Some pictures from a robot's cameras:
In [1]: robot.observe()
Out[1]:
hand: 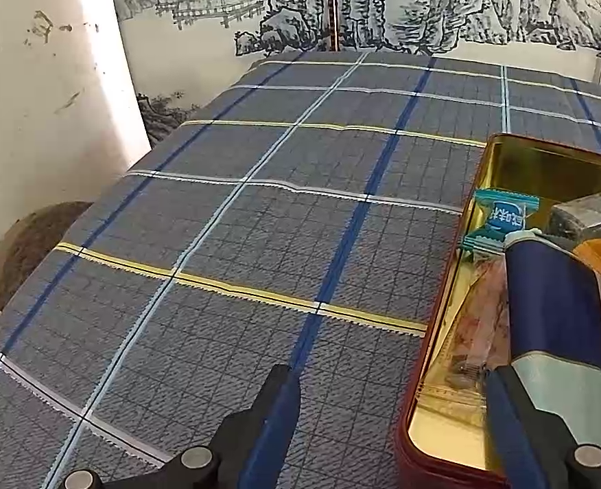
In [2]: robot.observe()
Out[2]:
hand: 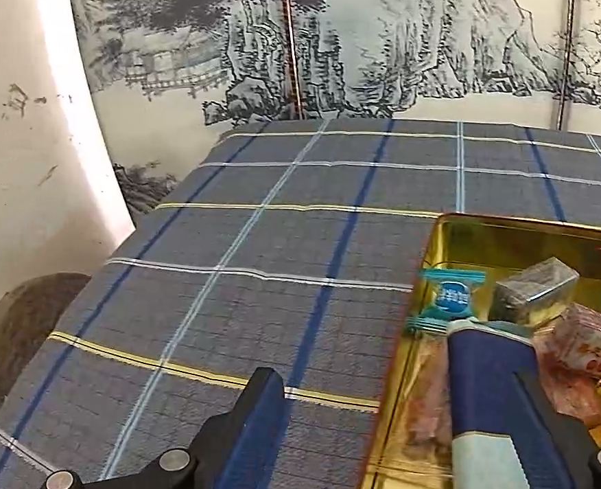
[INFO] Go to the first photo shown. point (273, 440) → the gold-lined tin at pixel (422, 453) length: 5.7 cm.
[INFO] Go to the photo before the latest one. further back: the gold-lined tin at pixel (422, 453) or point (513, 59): Point (513, 59).
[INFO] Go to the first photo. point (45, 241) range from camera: 75.8 cm.
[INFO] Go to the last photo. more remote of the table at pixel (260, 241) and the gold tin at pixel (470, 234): The table.
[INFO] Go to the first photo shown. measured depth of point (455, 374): 18.3 cm.
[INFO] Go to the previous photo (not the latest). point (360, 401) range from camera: 18.6 cm.
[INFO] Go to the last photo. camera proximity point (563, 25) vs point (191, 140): Point (563, 25).
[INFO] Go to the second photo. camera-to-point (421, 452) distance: 18.6 cm.
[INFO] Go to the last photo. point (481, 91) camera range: 66.6 cm.
